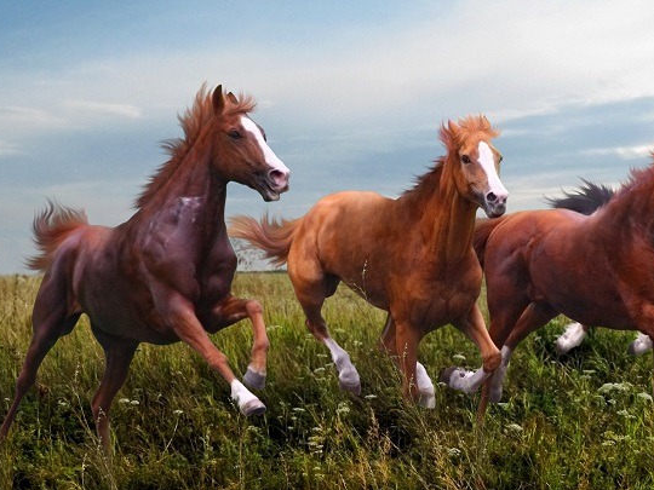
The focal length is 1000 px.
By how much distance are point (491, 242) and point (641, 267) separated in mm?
1681

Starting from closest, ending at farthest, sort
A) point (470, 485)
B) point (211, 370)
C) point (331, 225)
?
point (470, 485) → point (331, 225) → point (211, 370)

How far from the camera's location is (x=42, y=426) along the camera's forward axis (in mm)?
9630

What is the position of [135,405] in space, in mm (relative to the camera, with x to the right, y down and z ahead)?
(-1679, 1417, 8889)

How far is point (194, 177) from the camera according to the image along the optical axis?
7.06 meters

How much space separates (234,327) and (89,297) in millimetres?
4005

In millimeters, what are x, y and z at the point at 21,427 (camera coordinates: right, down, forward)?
(-2787, 1678, 9344)

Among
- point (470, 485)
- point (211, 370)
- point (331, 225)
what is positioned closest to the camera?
point (470, 485)

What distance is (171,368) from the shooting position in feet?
33.2

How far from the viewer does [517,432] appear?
7.94 metres

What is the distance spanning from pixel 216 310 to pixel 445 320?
1.69 m

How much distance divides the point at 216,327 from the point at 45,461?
8.05 feet

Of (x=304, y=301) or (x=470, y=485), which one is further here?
(x=304, y=301)

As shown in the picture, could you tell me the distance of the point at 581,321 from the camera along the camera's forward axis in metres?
7.80

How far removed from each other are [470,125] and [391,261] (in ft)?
3.95

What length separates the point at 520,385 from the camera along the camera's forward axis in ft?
32.5

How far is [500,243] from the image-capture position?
850 centimetres

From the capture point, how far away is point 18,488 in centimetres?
818

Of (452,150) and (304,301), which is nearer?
(452,150)

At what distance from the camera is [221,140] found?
6.89 metres

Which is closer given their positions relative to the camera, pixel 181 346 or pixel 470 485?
pixel 470 485

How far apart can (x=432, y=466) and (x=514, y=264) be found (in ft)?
6.37

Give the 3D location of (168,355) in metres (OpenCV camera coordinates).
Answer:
(-1.63, 1.14, 10.46)
